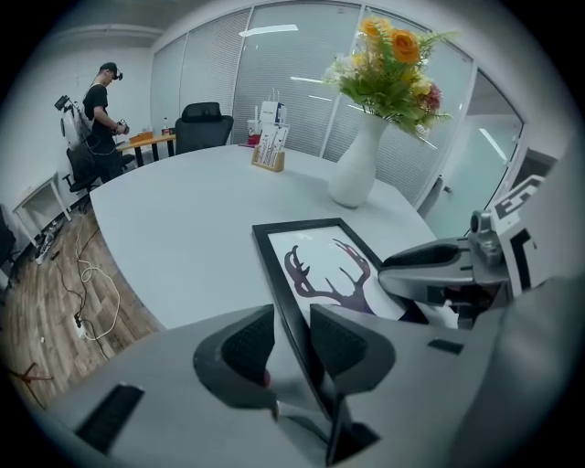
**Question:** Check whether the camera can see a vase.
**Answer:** yes

